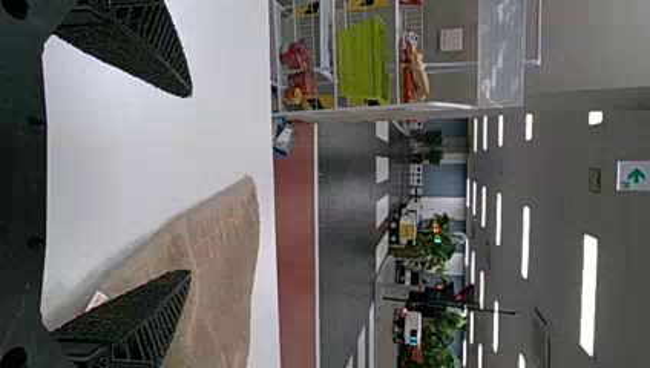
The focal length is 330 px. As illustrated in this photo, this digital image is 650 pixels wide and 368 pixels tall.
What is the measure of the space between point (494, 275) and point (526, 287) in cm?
267.4

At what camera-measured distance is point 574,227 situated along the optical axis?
395.2cm

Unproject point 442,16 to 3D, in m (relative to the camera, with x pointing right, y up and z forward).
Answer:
(0.699, 0.996, 1.970)

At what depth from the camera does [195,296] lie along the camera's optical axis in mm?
357

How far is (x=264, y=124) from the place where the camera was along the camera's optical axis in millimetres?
527

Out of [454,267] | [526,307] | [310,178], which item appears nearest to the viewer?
[310,178]

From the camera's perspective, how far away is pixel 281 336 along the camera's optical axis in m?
2.477

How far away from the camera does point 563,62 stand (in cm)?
177.4

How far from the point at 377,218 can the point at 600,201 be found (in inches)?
157.11

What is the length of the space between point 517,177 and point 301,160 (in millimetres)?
5485

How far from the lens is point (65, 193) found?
23.8cm

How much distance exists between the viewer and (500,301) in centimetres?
748.3

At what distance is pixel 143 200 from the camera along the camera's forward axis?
30.3 centimetres

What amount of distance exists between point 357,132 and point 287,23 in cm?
324.5

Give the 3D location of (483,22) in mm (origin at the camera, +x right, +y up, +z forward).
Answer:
(723, 732, 1501)

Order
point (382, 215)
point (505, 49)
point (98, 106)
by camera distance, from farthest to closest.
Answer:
point (382, 215)
point (505, 49)
point (98, 106)

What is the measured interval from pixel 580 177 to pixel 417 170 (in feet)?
25.589

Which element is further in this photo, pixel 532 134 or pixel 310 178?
pixel 532 134

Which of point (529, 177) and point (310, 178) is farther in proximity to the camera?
point (529, 177)

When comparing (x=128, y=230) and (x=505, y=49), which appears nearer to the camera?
(x=128, y=230)

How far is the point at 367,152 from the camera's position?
5.816m

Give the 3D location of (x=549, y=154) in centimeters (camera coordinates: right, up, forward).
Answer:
(332.8, 42.4, 488.3)

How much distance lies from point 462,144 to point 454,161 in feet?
2.071
